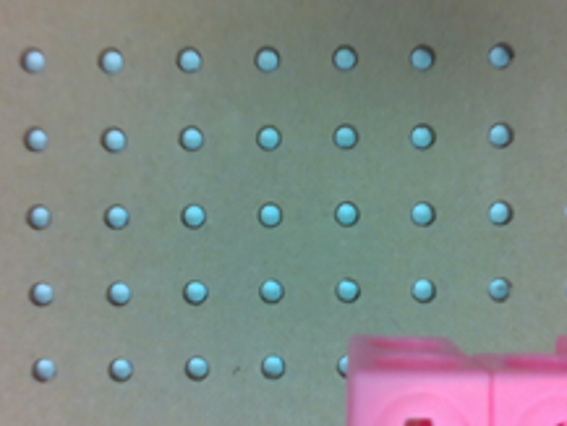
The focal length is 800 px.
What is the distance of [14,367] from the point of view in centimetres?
27.0

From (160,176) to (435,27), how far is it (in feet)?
0.33

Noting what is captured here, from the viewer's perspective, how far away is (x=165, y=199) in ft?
0.87

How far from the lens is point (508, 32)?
0.26m

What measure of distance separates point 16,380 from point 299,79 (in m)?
0.14

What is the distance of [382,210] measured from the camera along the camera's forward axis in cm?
26.2

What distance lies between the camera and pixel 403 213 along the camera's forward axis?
0.26 m

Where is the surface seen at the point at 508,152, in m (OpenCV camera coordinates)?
(0.073, -0.020, 0.259)

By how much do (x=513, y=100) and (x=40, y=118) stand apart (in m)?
0.15

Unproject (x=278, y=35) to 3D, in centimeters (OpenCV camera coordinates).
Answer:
(-0.2, -5.7, 26.3)

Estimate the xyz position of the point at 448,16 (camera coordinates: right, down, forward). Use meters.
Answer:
(0.053, -0.063, 0.260)

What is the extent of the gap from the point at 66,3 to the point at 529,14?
0.15m

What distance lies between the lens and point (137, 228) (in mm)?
267

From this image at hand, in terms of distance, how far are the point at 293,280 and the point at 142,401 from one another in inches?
2.53

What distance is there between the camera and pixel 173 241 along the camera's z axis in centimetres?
26.6

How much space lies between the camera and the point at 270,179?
26.4 cm

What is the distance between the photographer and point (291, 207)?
10.39 inches

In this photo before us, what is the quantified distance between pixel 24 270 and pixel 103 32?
0.08 metres
